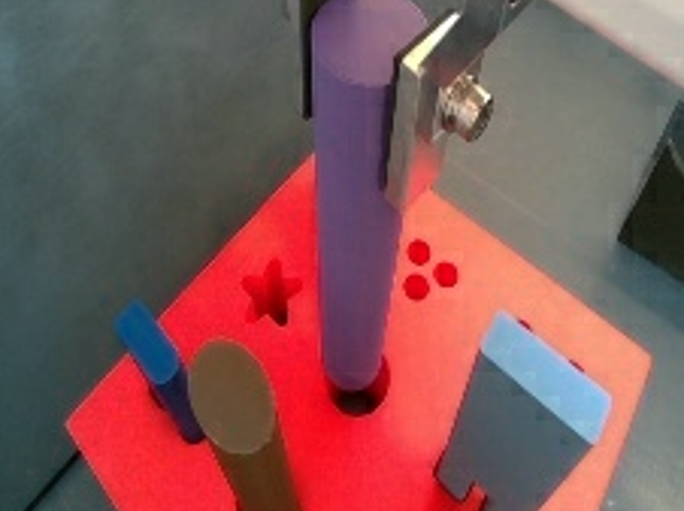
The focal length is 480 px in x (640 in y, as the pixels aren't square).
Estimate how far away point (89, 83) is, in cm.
29.9
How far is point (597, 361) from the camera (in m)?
0.261
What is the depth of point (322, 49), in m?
0.123
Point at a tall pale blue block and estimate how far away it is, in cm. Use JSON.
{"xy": [525, 418], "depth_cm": 15.7}
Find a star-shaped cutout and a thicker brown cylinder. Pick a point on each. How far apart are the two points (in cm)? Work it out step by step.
Star-shaped cutout: pixel (270, 291), depth: about 30.6 cm
Thicker brown cylinder: pixel (234, 400), depth: about 15.1 cm
Gap across the image: about 1.4 cm
Depth gap = 30.6 - 15.1 = 15.5 cm
Total distance = sqrt(gap across the image^2 + depth gap^2) = sqrt(1.4^2 + 15.5^2) = 15.6 cm
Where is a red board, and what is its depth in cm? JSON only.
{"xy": [361, 482], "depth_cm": 23.5}
